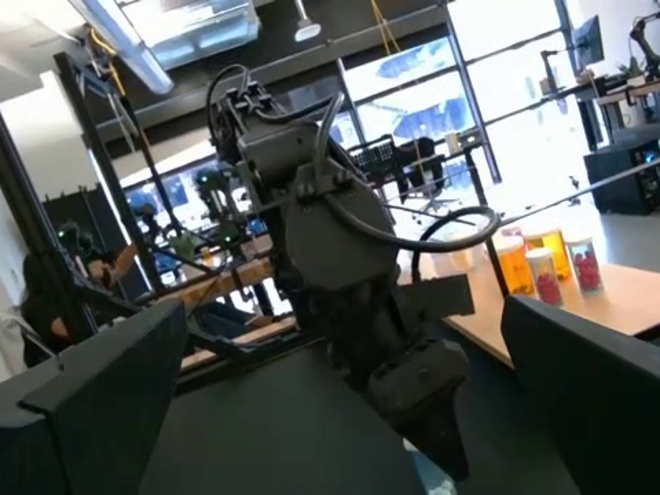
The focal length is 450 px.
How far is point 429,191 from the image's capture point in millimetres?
4048

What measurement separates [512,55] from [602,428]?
15.963ft

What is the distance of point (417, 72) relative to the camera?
14.135 feet

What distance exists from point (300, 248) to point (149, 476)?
459mm

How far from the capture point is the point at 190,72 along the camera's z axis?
4.25 m

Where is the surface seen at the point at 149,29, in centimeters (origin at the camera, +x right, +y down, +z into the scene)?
(-149.8, -180.3, 362.4)

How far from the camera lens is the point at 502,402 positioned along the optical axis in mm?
446

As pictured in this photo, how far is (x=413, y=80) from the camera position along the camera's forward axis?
4311 millimetres

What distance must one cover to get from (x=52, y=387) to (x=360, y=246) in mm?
197

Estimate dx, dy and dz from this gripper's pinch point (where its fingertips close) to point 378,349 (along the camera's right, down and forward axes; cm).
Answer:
(2.3, 4.3, 16.0)

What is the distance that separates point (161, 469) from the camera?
21.54 inches

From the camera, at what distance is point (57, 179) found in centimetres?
372.1

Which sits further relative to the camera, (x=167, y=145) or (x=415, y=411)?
(x=167, y=145)

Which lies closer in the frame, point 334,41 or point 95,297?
point 95,297

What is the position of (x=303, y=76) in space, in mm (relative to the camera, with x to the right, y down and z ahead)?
(-263, -1652, 4310)

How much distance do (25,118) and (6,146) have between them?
12.229 feet

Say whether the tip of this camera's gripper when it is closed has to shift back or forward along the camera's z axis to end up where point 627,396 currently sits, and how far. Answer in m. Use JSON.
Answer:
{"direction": "back", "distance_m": 0.036}

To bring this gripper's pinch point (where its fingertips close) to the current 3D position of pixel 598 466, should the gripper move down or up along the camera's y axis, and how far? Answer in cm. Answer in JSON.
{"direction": "down", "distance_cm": 2.1}

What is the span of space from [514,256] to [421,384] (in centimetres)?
32.5

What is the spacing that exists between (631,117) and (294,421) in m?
4.10

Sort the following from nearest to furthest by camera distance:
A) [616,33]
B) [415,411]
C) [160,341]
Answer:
[160,341] < [415,411] < [616,33]

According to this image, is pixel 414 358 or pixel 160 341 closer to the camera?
pixel 160 341

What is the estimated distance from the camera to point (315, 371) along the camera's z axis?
669mm

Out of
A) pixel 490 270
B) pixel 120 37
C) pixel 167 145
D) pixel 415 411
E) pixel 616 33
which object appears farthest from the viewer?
pixel 167 145

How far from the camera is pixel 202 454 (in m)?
0.55

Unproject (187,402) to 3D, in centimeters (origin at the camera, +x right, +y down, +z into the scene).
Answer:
(-23.4, 25.4, 72.4)

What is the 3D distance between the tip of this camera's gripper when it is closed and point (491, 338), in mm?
388
